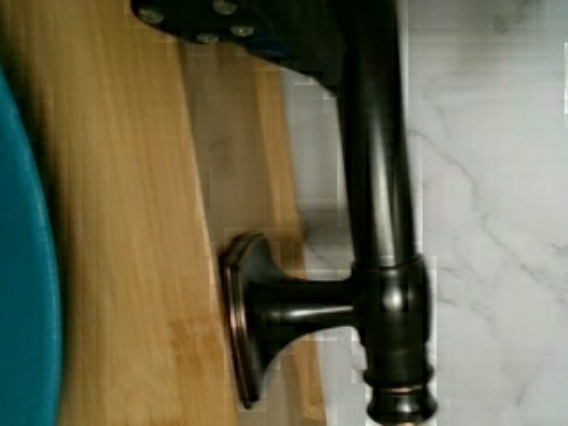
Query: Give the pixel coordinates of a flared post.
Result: (277, 311)
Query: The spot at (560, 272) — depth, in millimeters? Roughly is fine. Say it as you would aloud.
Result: Two hundred fifty millimetres.
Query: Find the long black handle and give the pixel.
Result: (378, 178)
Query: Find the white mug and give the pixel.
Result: Not in view.
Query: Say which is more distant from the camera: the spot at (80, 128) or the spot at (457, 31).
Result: The spot at (457, 31).
